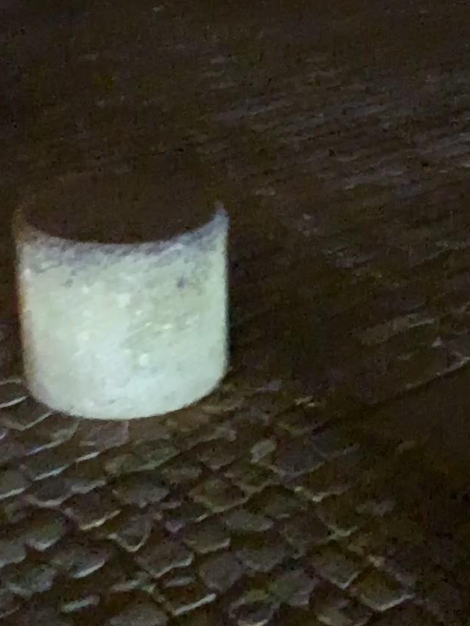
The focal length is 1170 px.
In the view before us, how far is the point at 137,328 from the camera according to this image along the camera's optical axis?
2.54m

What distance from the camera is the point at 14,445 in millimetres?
2542

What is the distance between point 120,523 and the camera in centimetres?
229

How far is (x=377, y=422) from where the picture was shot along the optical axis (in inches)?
103

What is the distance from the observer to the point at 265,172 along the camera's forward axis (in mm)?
4088

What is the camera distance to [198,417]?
2627 millimetres

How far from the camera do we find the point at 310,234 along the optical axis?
11.7ft

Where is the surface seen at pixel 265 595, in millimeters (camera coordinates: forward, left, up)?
(2085, -54, -500)

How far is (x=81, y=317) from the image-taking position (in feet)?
8.23

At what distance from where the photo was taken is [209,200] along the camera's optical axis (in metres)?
3.78
